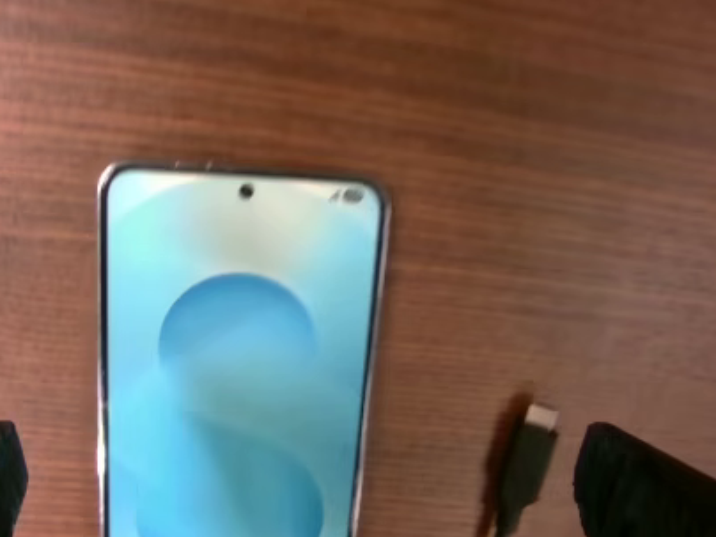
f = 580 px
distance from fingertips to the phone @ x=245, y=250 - 6 centimetres
